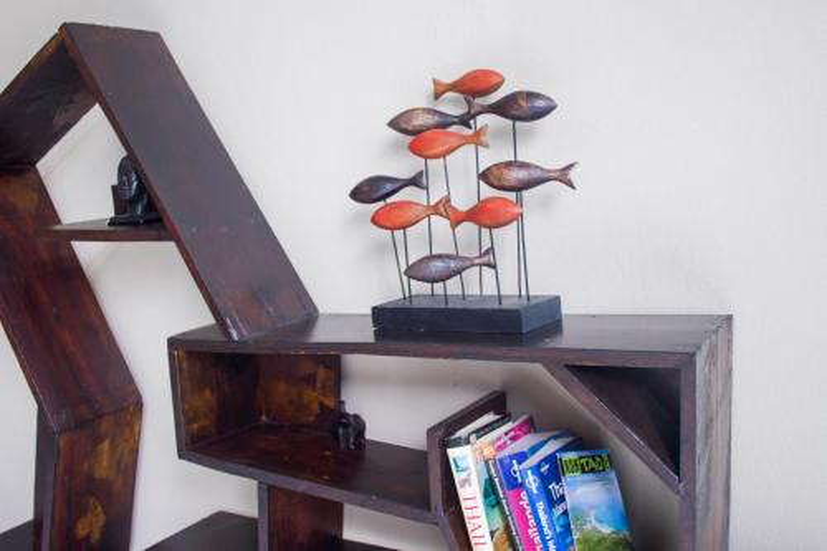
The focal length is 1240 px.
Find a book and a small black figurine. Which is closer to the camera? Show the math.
Book: at (470, 477), depth ≈ 140.1 cm
Small black figurine: at (131, 197), depth ≈ 163.7 cm
Compare the depths: 140.1 < 163.7
Closer: book
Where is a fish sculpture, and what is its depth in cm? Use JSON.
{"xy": [525, 176], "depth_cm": 141.5}
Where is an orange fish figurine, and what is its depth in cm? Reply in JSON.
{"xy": [407, 214], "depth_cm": 147.8}
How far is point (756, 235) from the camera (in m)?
1.423
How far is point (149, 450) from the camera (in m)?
2.020
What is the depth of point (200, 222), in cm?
160.1
